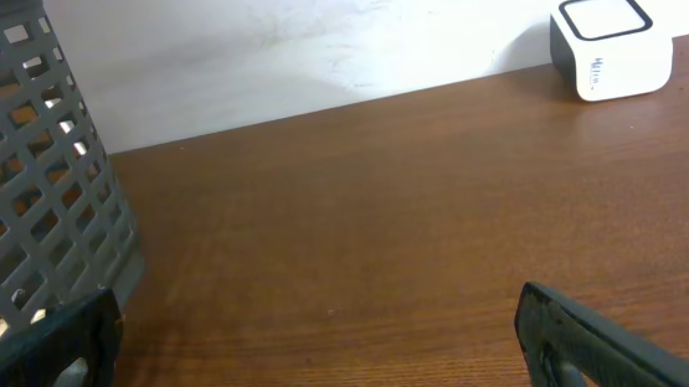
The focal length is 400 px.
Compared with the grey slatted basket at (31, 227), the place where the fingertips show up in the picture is lower.
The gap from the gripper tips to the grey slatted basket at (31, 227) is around 10.2 inches.
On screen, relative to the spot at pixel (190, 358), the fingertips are higher.
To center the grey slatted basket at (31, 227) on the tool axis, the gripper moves 7.6 inches to the left and 3.3 inches down.
